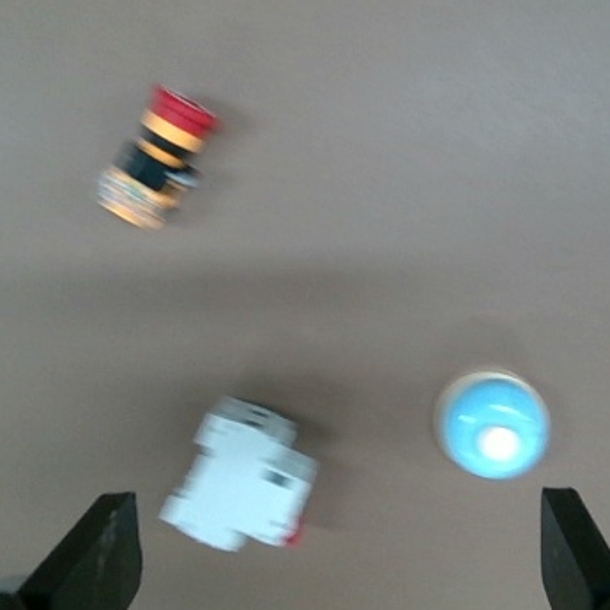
Prompt: Do we move right or left to line up with the bell seen at column 494, row 421?
Response: right

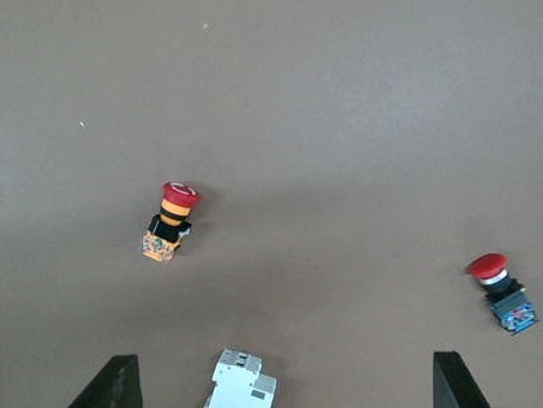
Prompt: Do we move right or left to line up with the white breaker seen at column 236, row 393?
Response: left

